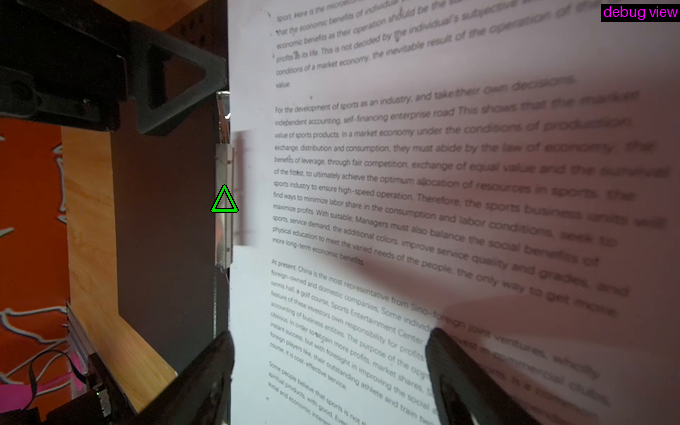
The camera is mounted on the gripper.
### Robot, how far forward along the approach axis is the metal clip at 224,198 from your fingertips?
6.7cm

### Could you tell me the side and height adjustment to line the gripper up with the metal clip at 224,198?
Left 6.2cm, up 2.7cm

